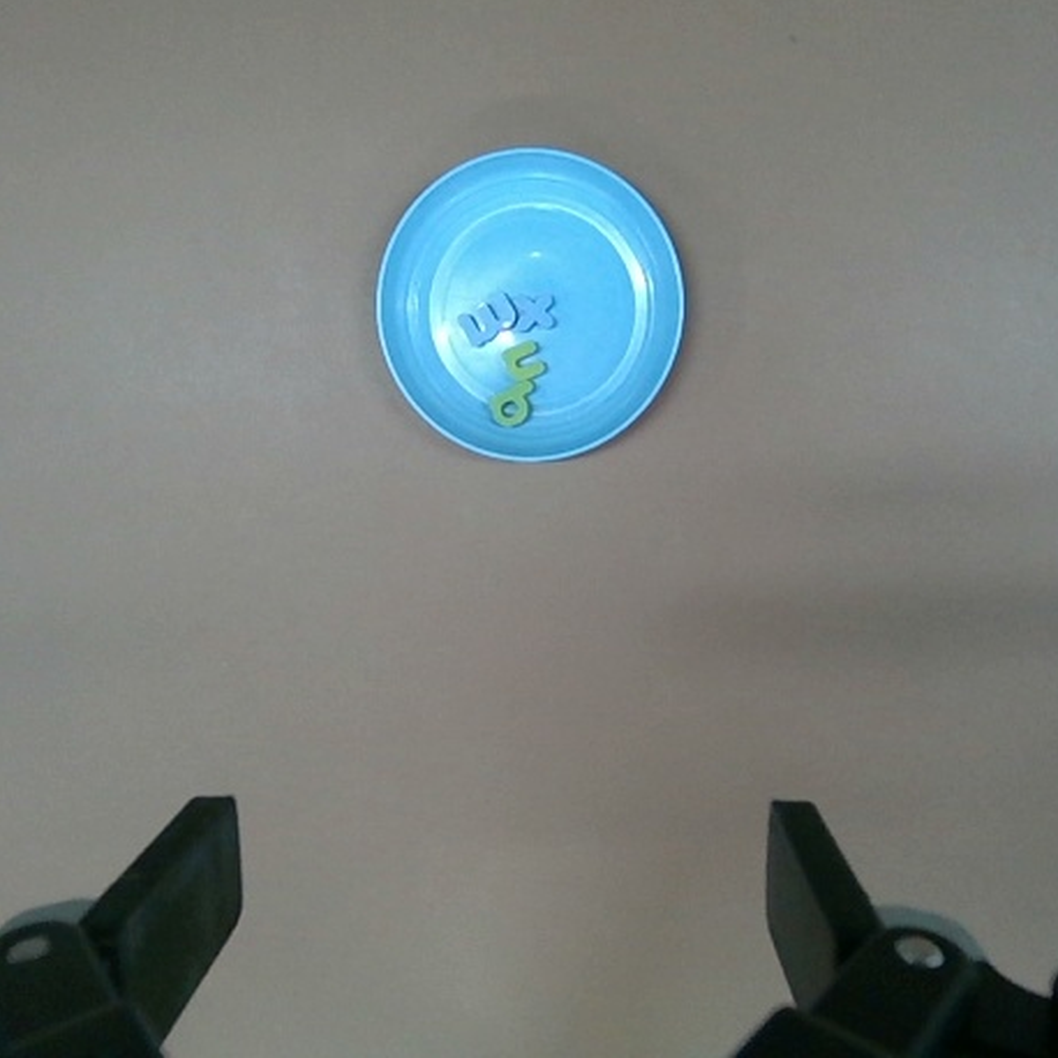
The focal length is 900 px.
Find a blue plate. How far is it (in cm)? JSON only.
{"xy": [530, 285], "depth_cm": 59.2}
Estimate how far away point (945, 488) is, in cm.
60.3
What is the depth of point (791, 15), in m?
0.571
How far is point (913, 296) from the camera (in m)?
0.589
